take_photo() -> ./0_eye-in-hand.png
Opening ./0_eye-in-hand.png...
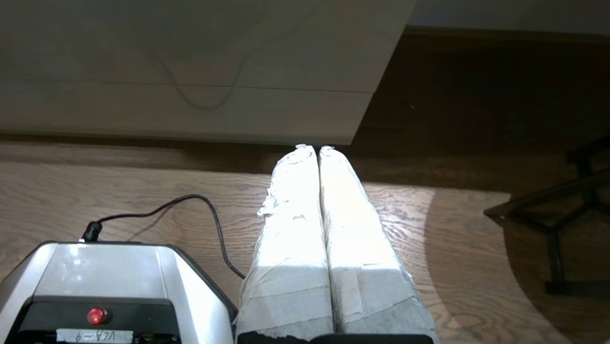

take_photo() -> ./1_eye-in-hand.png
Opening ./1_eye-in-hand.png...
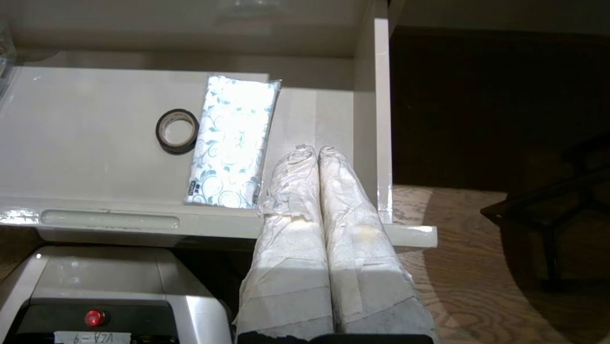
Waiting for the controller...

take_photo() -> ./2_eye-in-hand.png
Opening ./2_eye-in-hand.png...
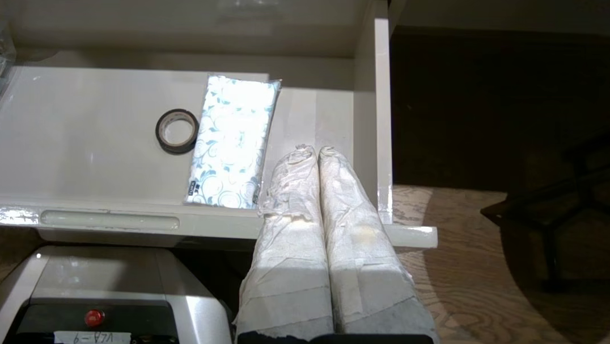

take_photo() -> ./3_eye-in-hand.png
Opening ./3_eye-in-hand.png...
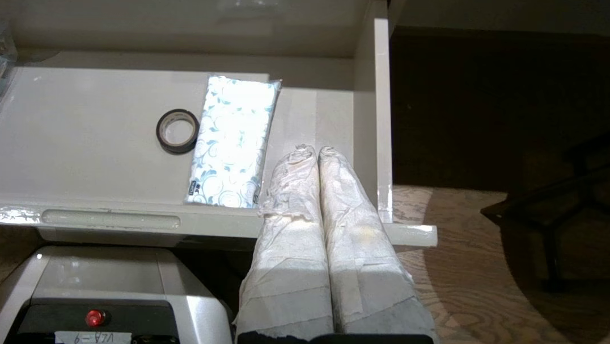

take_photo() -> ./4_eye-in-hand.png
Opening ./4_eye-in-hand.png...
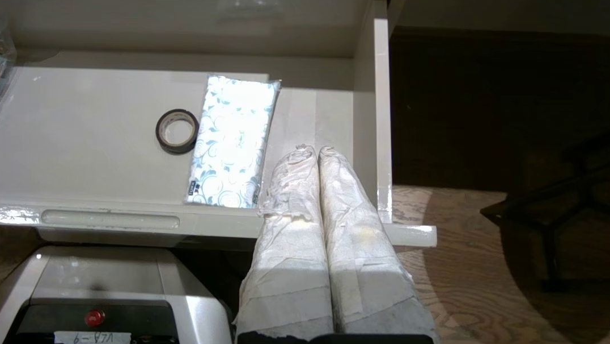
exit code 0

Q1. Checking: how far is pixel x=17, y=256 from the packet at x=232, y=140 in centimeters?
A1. Approx. 73.8 cm.

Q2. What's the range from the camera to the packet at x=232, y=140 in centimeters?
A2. Approx. 50.9 cm.

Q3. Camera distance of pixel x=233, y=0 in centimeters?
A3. Approx. 46.1 cm.

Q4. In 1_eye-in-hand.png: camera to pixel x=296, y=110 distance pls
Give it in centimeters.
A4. Approx. 56.5 cm.

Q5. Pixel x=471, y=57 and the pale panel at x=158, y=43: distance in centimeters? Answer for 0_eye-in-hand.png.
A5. Approx. 85.7 cm.

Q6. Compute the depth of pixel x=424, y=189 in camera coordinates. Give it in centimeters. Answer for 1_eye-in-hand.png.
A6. Approx. 93.0 cm.

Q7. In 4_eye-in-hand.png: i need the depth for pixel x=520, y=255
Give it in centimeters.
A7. Approx. 89.6 cm.

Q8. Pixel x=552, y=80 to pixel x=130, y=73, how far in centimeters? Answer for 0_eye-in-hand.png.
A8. Approx. 105.8 cm.

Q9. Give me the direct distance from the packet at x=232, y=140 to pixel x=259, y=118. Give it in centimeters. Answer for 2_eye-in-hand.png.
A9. Approx. 5.3 cm.

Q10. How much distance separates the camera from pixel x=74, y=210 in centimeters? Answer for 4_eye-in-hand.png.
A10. Approx. 31.1 cm.

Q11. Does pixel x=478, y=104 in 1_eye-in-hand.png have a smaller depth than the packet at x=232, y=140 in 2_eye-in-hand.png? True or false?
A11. False.

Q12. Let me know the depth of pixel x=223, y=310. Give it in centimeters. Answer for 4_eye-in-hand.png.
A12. Approx. 62.0 cm.

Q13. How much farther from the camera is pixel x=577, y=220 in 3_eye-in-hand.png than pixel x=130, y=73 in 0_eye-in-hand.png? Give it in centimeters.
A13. 35.9 cm.

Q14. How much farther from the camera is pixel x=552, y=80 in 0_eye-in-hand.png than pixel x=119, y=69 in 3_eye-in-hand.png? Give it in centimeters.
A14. 45.9 cm.

